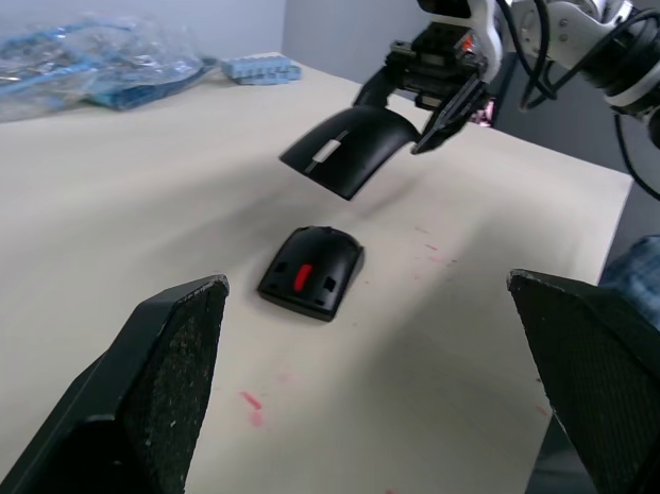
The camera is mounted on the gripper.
Is point (629, 341) located more distant from the camera compared to point (604, 239)?
no

Which is farther out, point (522, 289) or point (304, 392)?
Between point (522, 289) and point (304, 392), the object deeper in the scene is point (304, 392).

Straight-line distance, point (590, 234) to point (604, 239)?
The vector from point (590, 234) to point (604, 239) has a length of 1.5 cm.

